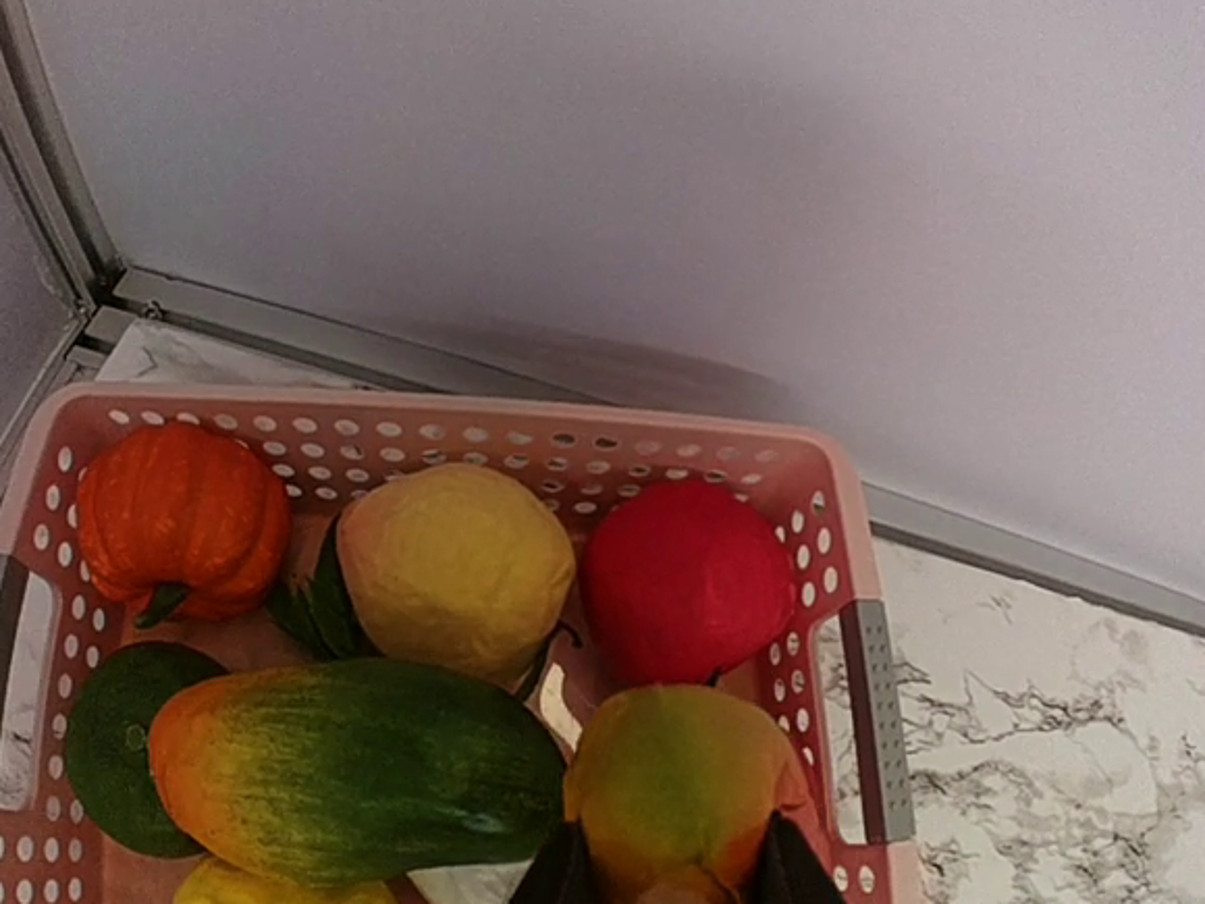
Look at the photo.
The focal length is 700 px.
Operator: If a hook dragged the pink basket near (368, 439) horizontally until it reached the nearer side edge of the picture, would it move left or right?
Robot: Left
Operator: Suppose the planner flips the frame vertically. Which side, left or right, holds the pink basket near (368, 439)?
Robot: Left
